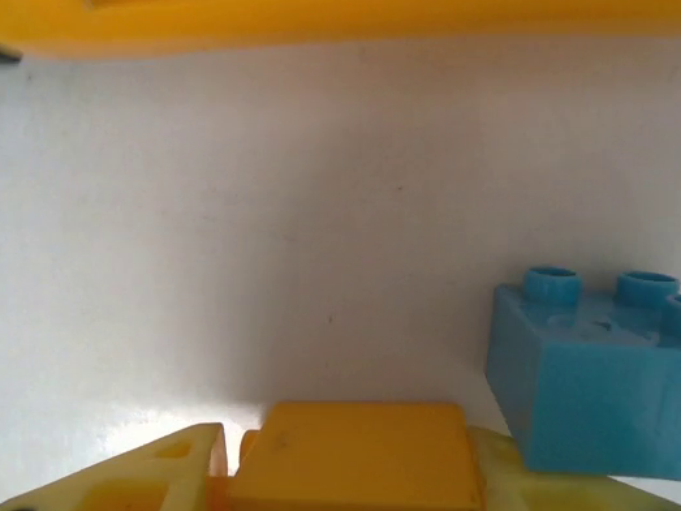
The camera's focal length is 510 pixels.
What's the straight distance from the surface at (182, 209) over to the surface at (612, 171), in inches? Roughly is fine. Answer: Roughly 3 inches in a straight line.
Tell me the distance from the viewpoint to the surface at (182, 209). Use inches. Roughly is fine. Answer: That's 4 inches.
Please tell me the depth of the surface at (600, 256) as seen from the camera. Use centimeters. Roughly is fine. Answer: Depth: 9 centimeters.
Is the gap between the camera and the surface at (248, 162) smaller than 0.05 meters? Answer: no
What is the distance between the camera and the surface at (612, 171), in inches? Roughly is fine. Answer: It's roughly 4 inches from the lens.
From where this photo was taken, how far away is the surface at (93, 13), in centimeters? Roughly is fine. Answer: Maybe 6 centimeters.
